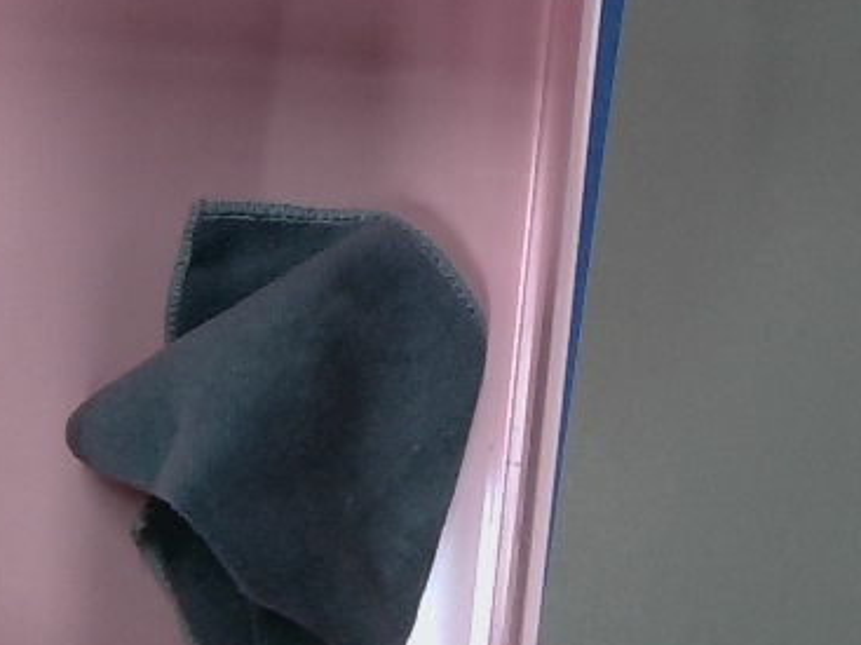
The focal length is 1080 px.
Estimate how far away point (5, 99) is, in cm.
36.2
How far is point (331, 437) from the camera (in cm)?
33.3
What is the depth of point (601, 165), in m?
0.362
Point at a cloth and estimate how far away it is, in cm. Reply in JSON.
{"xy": [294, 481], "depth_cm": 32.2}
